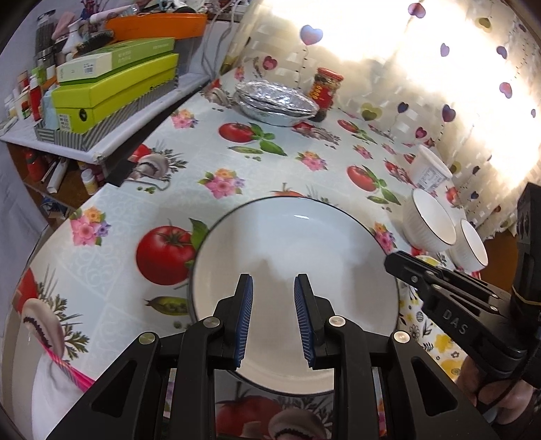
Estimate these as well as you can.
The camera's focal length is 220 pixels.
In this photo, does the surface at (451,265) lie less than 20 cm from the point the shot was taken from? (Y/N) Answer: N.
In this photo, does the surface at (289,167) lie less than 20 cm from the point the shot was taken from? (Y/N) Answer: N.
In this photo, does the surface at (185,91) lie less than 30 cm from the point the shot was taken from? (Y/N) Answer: N.
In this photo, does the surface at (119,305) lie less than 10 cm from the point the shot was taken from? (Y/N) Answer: N.
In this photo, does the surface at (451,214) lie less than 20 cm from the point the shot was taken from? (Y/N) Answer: N.
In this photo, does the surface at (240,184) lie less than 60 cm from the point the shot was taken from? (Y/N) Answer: Y.
